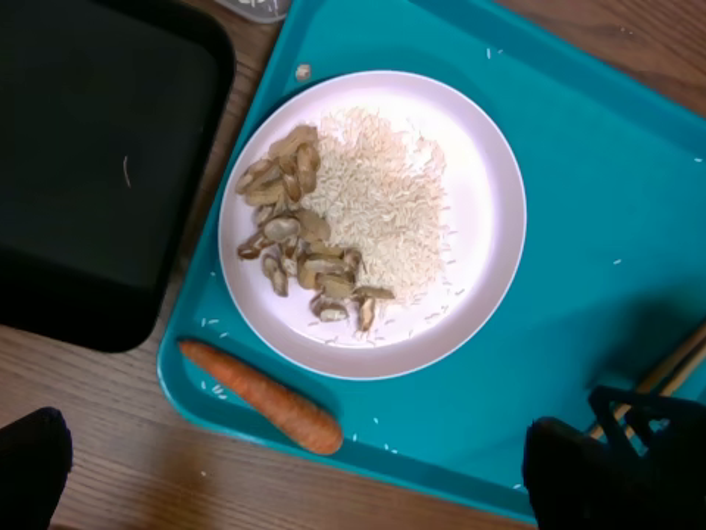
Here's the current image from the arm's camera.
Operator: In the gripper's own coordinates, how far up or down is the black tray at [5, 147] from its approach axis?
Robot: up 1.5 cm
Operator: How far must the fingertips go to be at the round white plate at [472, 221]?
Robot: 24.6 cm
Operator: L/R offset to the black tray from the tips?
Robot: left 16.5 cm
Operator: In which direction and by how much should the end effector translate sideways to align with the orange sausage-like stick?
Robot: left 2.3 cm
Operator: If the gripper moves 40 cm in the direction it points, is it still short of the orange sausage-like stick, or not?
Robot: no
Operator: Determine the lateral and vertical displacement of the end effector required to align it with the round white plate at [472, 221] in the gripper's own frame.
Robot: right 11.2 cm / down 3.6 cm
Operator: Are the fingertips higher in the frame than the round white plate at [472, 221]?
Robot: no
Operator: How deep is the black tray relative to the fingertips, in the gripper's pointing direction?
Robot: 19.8 cm
